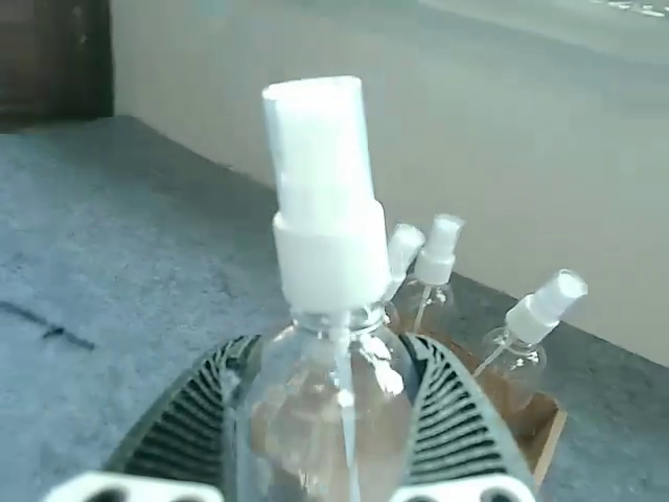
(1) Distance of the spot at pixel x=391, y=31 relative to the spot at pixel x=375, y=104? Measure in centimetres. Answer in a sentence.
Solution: The vector from the spot at pixel x=375, y=104 to the spot at pixel x=391, y=31 has a length of 6.9 cm.
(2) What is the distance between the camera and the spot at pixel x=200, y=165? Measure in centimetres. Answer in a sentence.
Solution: The depth of the spot at pixel x=200, y=165 is 62.0 cm.
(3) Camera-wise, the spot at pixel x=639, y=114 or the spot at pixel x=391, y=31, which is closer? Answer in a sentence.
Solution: When the spot at pixel x=639, y=114 and the spot at pixel x=391, y=31 are compared by distance to the camera, the closer is the spot at pixel x=639, y=114.
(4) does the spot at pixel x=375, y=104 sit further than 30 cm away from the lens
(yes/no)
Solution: yes
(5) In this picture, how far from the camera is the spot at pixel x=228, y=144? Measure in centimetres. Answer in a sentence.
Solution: Measured from the camera, the spot at pixel x=228, y=144 is 62.0 cm away.
